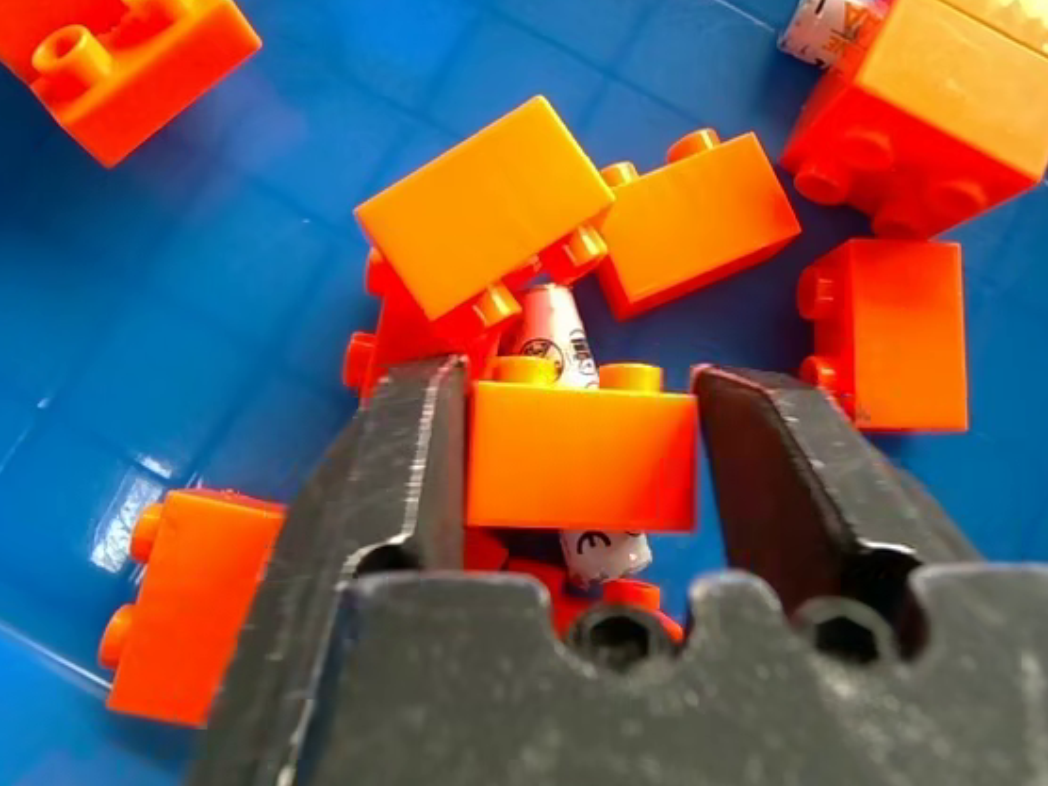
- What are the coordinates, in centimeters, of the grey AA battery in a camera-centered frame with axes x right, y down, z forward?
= (0.3, -0.6, 12.0)
